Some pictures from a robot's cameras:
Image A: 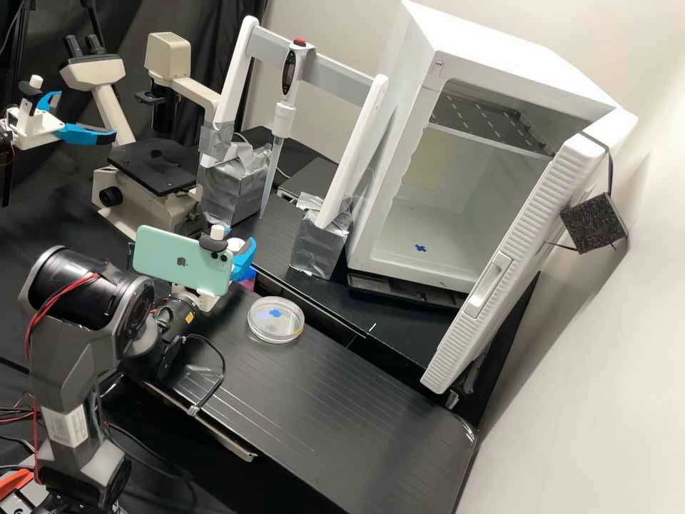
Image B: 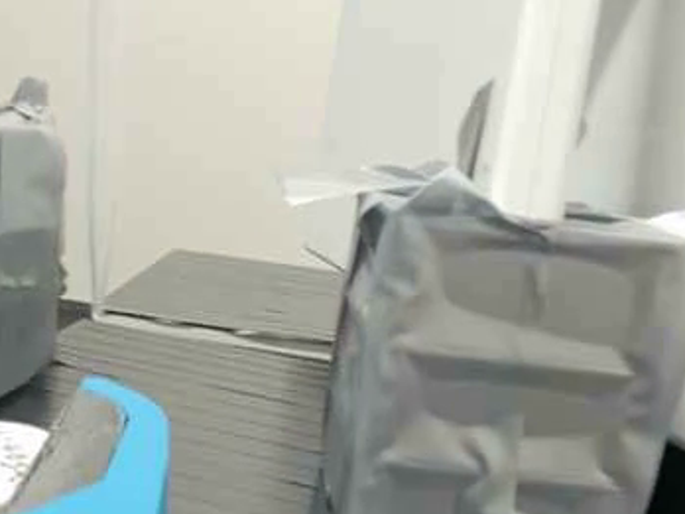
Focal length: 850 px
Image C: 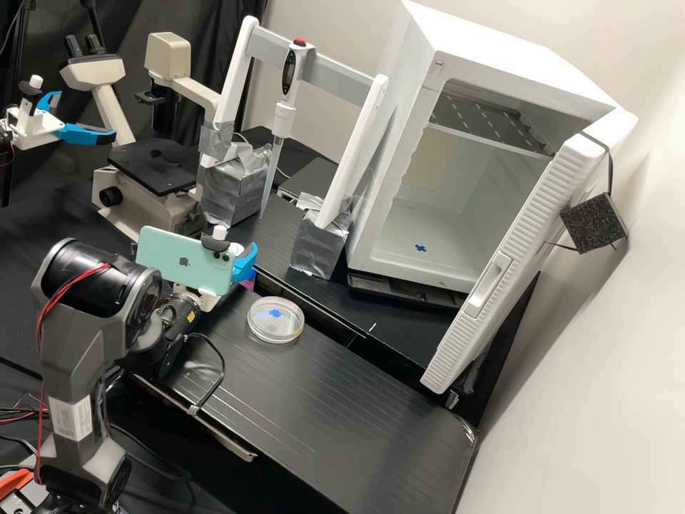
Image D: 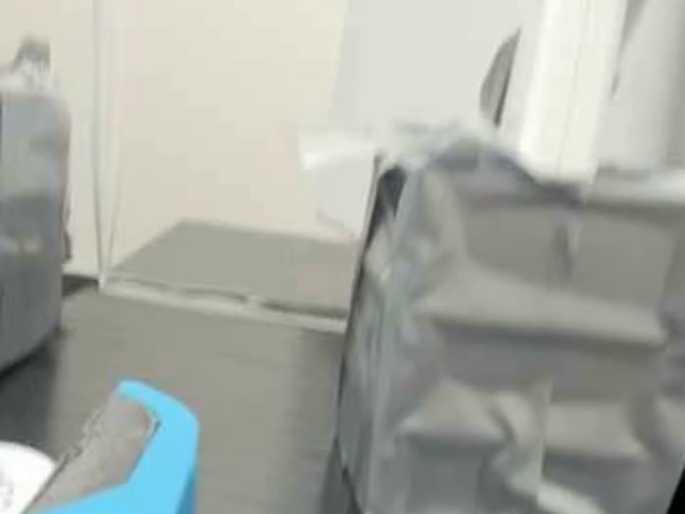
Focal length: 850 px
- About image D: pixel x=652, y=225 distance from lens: 242 mm
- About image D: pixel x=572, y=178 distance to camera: 235 mm
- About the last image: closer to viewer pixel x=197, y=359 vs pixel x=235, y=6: Pixel x=197, y=359
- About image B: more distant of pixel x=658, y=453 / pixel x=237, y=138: Pixel x=237, y=138
